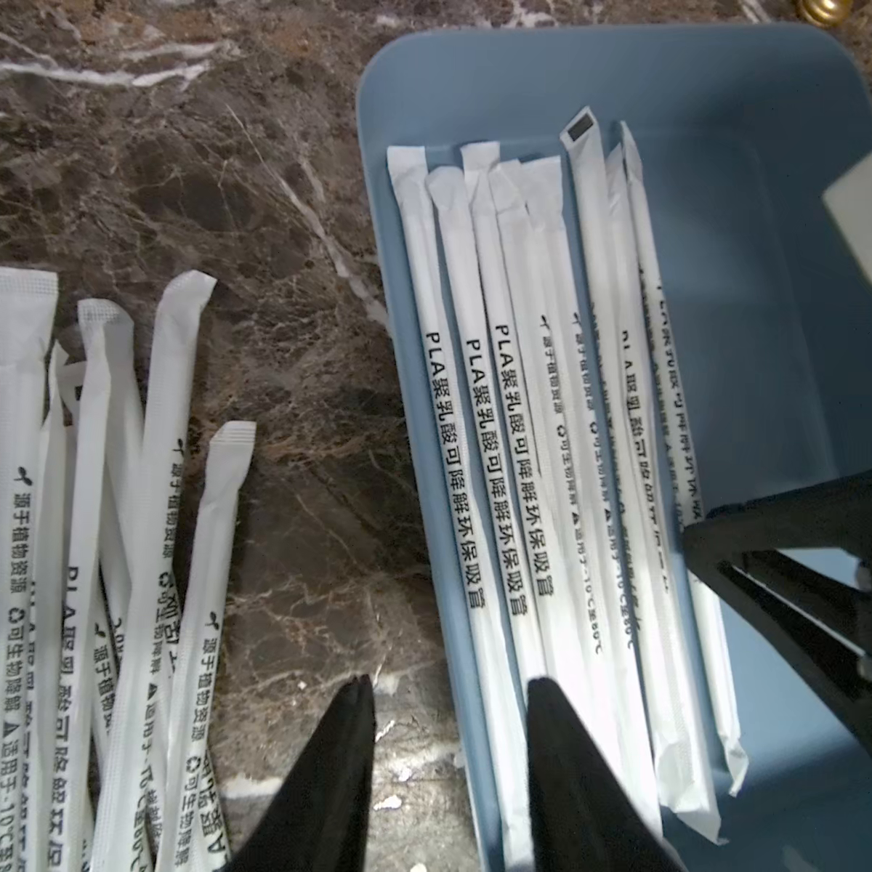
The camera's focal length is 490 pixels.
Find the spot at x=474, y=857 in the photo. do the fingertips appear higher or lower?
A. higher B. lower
A. higher
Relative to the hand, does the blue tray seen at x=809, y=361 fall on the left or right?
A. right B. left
A. right
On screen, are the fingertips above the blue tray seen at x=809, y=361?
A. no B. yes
A. no
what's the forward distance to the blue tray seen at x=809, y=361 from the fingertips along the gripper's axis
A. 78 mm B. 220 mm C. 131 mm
C. 131 mm
